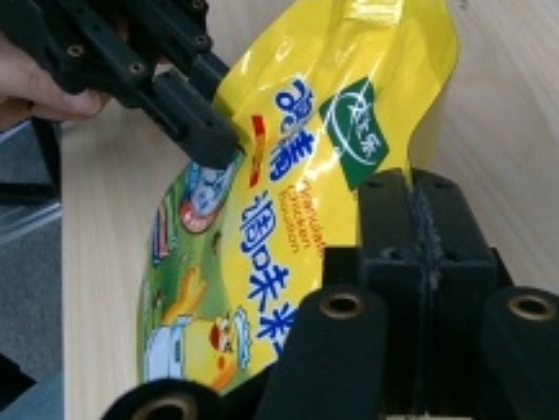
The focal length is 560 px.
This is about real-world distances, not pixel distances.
> Judging from the image, how far is the point at (32, 204) from the point at (423, 395)?
roughly 142 centimetres
> Give the 3D distance separating the point at (104, 114) and the point at (88, 39).
roughly 16 centimetres
> depth of the point at (508, 29)
roughly 28 centimetres
